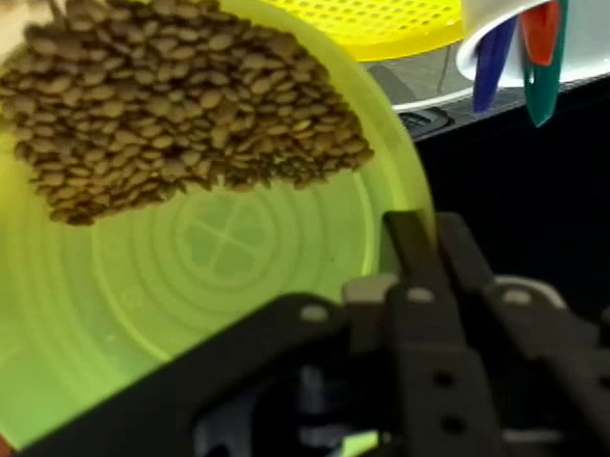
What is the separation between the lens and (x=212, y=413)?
0.098 m

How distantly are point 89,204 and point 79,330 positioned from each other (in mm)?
33

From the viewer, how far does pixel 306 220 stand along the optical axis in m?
0.194

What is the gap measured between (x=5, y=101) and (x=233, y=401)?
0.377 feet

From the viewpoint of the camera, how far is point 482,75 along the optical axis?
283 mm

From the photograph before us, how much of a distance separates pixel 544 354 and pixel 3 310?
135 millimetres

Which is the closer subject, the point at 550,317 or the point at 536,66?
the point at 550,317

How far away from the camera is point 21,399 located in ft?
0.611

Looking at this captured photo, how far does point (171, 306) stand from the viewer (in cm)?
19.9

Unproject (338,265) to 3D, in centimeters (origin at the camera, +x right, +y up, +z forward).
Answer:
(0.8, -0.9, 19.4)

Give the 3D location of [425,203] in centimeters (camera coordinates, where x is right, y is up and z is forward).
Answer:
(2.7, 0.6, 17.2)

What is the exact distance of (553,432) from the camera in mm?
101

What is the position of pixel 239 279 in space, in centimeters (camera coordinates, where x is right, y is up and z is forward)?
(-1.7, -1.3, 19.8)

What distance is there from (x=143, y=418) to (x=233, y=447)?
0.55 inches

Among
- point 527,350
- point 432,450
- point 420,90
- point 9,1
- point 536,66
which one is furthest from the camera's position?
point 420,90

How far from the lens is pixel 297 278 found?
0.196m

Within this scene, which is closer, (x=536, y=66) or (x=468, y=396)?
(x=468, y=396)

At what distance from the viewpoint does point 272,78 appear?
0.183m

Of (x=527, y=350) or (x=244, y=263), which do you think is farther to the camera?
(x=244, y=263)

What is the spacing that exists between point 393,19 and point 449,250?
0.382m

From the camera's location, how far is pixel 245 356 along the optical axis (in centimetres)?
10.9

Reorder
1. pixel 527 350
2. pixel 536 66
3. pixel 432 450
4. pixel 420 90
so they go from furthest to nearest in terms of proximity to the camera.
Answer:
pixel 420 90 > pixel 536 66 > pixel 527 350 > pixel 432 450
